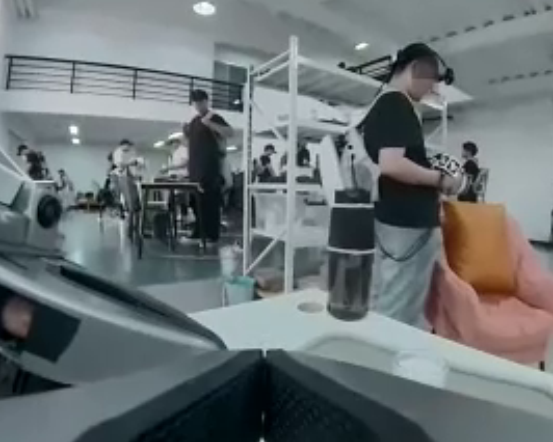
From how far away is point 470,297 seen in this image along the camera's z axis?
1225 millimetres

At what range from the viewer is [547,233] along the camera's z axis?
4.665 metres

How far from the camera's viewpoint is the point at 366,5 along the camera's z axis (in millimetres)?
2856

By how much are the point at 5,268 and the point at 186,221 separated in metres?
4.095

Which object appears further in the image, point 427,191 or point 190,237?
point 190,237

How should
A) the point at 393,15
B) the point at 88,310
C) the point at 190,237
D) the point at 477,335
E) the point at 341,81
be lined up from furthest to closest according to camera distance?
the point at 190,237 → the point at 393,15 → the point at 341,81 → the point at 477,335 → the point at 88,310

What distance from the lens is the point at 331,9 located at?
271.1cm

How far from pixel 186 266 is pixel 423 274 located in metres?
2.224

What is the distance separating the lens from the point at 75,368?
0.102 meters

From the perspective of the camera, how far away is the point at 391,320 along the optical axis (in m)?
0.597

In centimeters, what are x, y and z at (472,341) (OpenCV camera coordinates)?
(85.8, 53.8, 122.5)

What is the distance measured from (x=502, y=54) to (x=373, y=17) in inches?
85.89

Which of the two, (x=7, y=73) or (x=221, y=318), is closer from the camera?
(x=221, y=318)

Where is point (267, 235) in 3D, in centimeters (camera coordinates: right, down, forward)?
(-7.1, 11.1, 238.3)

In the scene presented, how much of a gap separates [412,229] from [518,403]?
1.066 metres

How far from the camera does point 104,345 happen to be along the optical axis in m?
0.108

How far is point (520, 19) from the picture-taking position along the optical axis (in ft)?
8.399

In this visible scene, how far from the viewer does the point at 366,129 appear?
1355 millimetres

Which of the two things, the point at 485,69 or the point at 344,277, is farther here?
the point at 485,69

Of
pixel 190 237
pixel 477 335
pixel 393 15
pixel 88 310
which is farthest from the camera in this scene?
pixel 190 237

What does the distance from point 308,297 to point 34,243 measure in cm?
64.1

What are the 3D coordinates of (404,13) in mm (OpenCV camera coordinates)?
(1446, -2292, 2947)

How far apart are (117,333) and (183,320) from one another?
0.130ft
